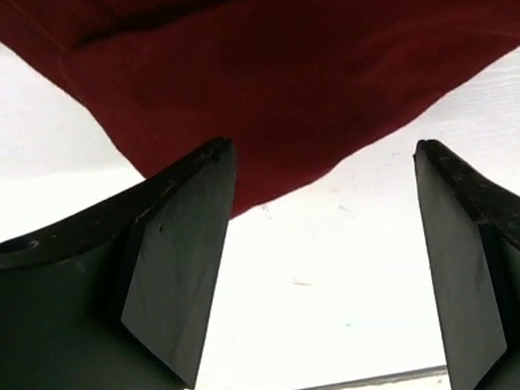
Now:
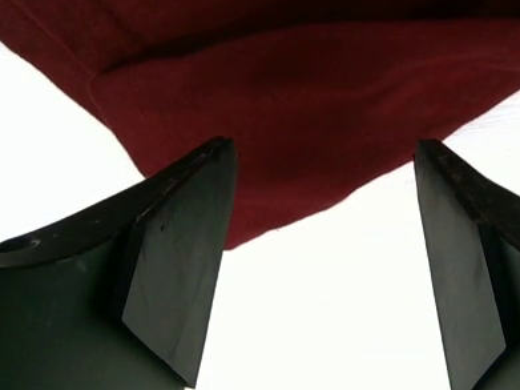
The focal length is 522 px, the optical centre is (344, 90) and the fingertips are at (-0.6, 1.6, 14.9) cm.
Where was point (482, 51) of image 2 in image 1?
[462, 14]
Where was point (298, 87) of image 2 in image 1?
[276, 56]
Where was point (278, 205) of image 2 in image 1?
[264, 181]
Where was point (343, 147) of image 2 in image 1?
[326, 116]
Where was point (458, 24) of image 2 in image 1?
out of view
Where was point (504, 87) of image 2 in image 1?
[488, 52]
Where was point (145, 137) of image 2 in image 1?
[120, 113]
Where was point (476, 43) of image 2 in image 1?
[456, 5]
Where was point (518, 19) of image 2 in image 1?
out of view
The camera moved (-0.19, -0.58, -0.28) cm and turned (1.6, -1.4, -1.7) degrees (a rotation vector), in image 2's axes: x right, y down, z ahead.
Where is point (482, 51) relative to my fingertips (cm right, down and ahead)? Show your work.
Same point in image 1: (462, 14)
Lens distortion: small
Without the rotation = (462, 14) rotated by (-1.6, 1.4, 1.7) degrees = (477, 32)
Shift in y = 32 - 51 = -19 px
Pixels from centre = 32 - 90 = -58 px
Depth = (focal length * move down - pixels from centre * move ahead) / shift = (522 * (-0.58) - (-58) * (-0.28)) / (-19) = (-302.76 - 16.24) / (-19) = -319 / (-19) = 16.8 cm
Right of the camera = (x - centre x) * depth / focal length = (482 - 344) * 16.8 / 522 = 4.4 cm
Down from the camera = (y - centre y) * depth / focal length = (51 - 90) * 16.8 / 522 = -1.3 cm
From the fingertips = (right, down, depth) - fingertips = (4.4, -1.3, 16.8) - (-0.6, 1.6, 14.9) = (5.0, -2.9, 1.9) cm
If I closed now, would that point be between the fingertips? no
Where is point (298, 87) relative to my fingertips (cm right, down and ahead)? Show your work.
Same point in image 1: (276, 56)
Lens distortion: small
Without the rotation = (276, 56) rotated by (-1.6, 1.4, 1.7) degrees = (290, 69)
Shift in y = 69 - 87 = -18 px
Pixels from centre = 69 - 90 = -21 px
Depth = (focal length * move down - pixels from centre * move ahead) / shift = (522 * (-0.58) - (-21) * (-0.28)) / (-18) = (-302.76 - 5.88) / (-18) = -308.64 / (-18) = 17.1 cm
Right of the camera = (x - centre x) * depth / focal length = (298 - 344) * 17.1 / 522 = -1.5 cm
Down from the camera = (y - centre y) * depth / focal length = (87 - 90) * 17.1 / 522 = -0.1 cm
From the fingertips = (right, down, depth) - fingertips = (-1.5, -0.1, 17.1) - (-0.6, 1.6, 14.9) = (-0.9, -1.7, 2.2) cm
If I closed now, would that point be between the fingertips? no
